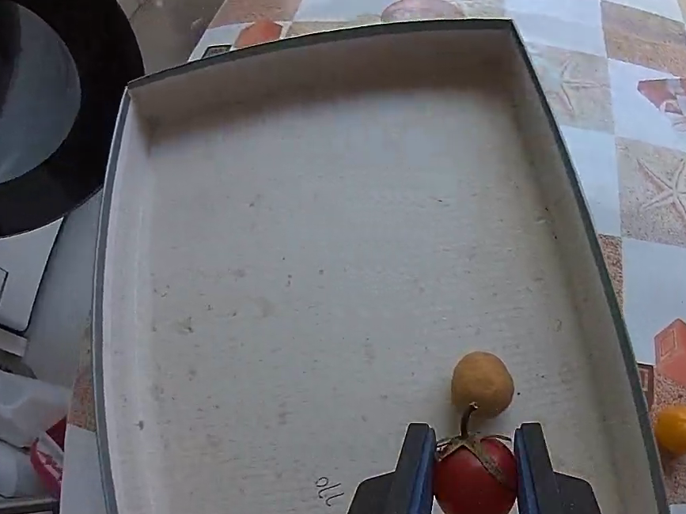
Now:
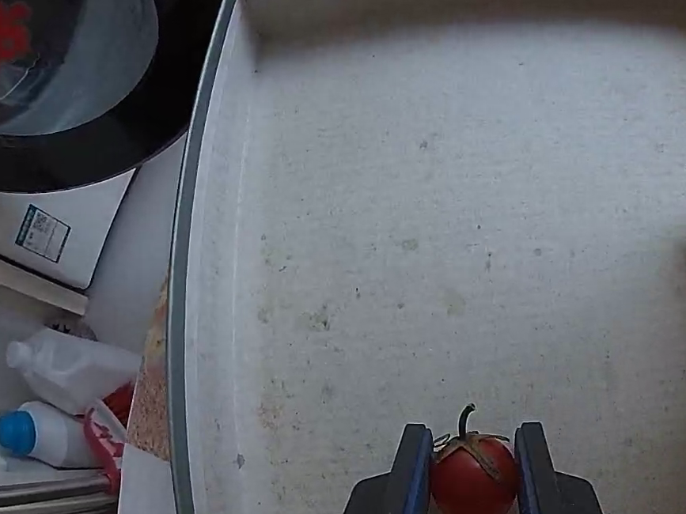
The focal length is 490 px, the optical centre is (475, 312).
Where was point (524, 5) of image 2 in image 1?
[333, 86]
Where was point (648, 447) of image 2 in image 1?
[400, 401]
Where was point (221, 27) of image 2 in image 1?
[121, 121]
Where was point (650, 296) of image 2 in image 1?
[401, 296]
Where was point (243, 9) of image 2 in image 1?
[135, 108]
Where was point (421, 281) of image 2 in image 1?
[248, 297]
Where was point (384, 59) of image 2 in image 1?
[231, 141]
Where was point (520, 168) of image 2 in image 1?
[314, 215]
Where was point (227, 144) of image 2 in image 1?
[127, 211]
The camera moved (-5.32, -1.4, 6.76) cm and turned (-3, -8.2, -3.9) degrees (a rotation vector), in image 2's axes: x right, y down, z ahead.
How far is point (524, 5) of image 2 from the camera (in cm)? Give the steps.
In image 1: (333, 86)
Lens distortion: too large to triangulate
Estimated depth ~ 16.8 cm
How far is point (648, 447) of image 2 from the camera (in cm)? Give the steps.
In image 1: (400, 401)
Lens distortion: too large to triangulate
Estimated depth ~ 13.0 cm
